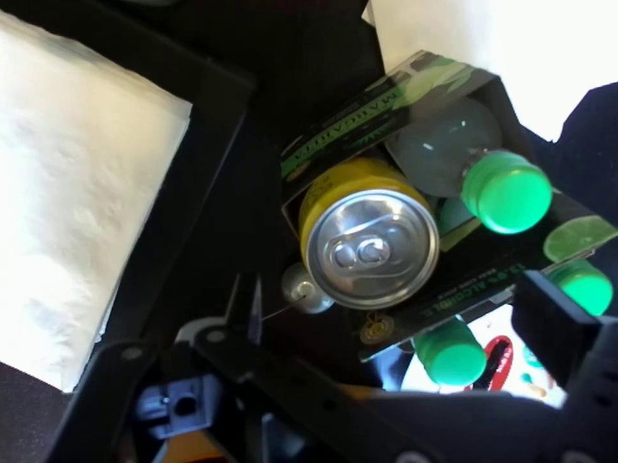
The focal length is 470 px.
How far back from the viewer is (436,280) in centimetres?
21.3

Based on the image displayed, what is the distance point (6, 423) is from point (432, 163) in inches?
15.69

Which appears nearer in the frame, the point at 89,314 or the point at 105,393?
the point at 105,393

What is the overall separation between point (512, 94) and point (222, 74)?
7.54 inches

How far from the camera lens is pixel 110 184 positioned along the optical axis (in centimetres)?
22.8

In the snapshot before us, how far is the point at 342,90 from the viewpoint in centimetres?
30.6

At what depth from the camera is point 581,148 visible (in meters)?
0.339

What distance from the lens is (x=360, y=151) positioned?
0.214m

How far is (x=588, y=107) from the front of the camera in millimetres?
327

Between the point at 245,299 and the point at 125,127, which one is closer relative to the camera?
the point at 245,299

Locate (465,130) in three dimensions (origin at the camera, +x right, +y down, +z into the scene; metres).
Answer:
(0.072, -0.047, 0.219)

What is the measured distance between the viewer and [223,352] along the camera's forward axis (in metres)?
0.108

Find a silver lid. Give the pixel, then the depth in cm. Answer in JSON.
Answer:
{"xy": [372, 273], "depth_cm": 20.1}

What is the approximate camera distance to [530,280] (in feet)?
0.491

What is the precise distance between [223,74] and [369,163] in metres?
0.100

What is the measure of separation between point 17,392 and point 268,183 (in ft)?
0.879

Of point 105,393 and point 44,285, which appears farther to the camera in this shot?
point 44,285

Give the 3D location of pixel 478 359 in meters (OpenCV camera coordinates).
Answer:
(0.070, 0.053, 0.197)
